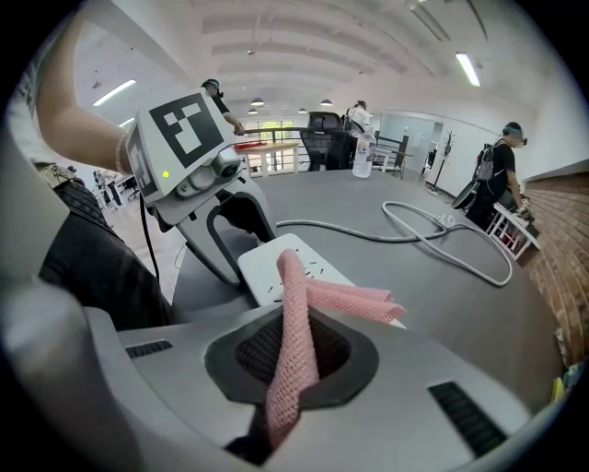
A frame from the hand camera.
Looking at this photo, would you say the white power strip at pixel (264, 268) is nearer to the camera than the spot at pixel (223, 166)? No.
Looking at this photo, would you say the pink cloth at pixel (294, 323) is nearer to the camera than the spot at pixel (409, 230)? Yes.
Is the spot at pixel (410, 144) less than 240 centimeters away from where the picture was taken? No.
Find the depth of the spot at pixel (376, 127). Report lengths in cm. 398.3 centimeters.
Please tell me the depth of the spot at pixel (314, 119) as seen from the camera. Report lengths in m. 1.028 meters.
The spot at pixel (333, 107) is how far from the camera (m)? 3.709 meters.
